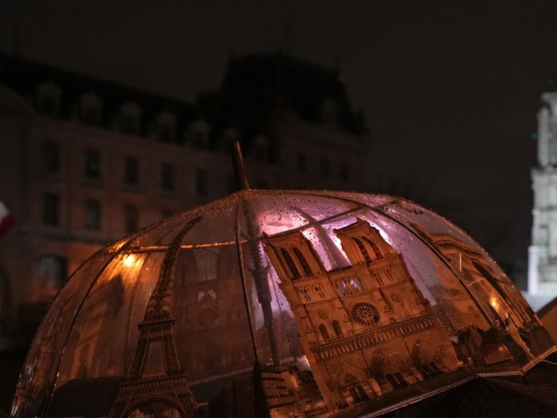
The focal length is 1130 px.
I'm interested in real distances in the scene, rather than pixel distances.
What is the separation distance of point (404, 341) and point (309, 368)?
40 centimetres

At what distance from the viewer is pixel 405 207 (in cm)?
494

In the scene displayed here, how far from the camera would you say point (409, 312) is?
4.22m

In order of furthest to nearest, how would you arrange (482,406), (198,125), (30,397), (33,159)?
1. (198,125)
2. (33,159)
3. (30,397)
4. (482,406)

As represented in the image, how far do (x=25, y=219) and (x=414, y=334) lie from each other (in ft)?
132

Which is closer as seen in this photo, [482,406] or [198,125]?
[482,406]

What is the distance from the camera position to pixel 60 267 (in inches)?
1750

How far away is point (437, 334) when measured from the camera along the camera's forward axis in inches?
166

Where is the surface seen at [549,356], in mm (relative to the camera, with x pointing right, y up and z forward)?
(1146, -622, 4760)

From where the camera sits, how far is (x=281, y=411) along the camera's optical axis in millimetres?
3885

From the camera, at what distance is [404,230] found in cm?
460

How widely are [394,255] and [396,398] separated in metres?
0.63

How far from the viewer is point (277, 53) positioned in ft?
199

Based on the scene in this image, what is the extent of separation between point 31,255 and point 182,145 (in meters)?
11.1

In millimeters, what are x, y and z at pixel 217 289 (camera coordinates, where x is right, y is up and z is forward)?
(-226, -301, 4204)

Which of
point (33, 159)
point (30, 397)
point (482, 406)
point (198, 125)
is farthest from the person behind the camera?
point (198, 125)

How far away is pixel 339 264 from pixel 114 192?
43.9 metres

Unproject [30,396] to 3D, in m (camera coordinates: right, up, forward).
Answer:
(-1.04, -0.79, 4.74)

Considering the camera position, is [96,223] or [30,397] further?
[96,223]

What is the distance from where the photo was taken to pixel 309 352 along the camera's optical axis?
3980 millimetres

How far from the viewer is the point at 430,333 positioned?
13.8 feet

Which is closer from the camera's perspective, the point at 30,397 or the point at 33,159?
the point at 30,397

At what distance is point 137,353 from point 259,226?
69 centimetres
